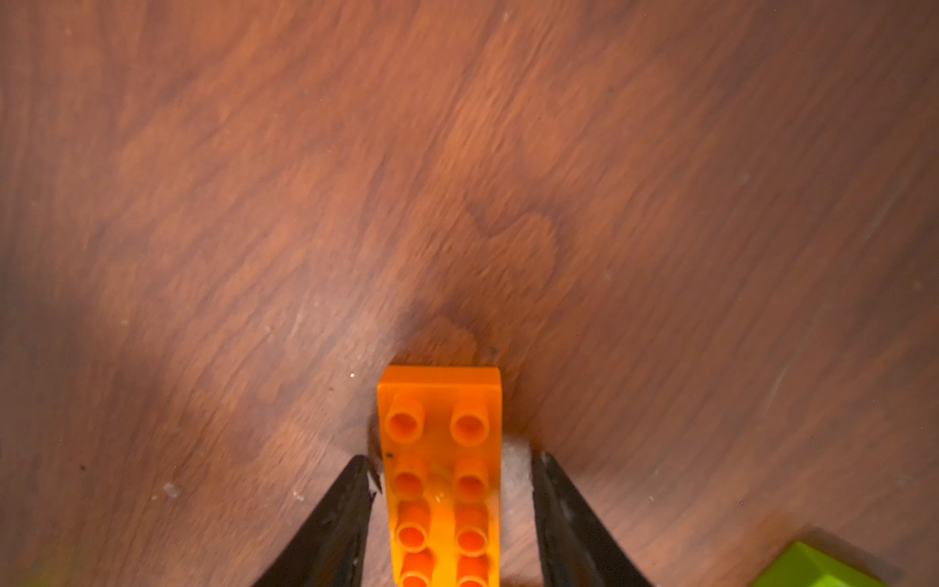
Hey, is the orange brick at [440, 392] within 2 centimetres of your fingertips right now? no
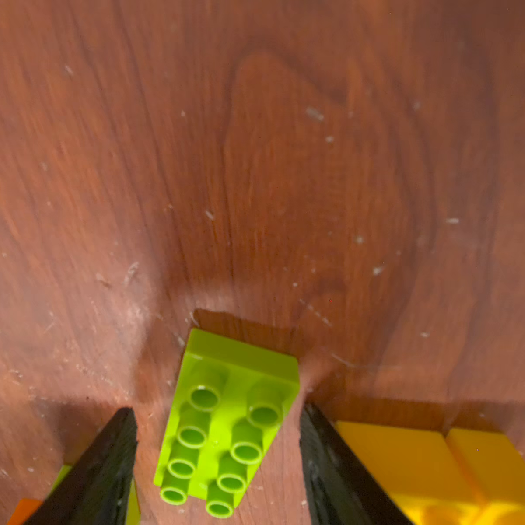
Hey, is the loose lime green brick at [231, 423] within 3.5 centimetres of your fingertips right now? yes
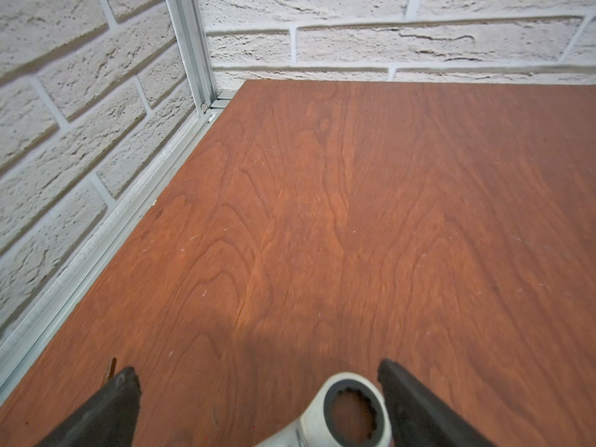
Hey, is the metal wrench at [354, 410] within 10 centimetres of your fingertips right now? yes
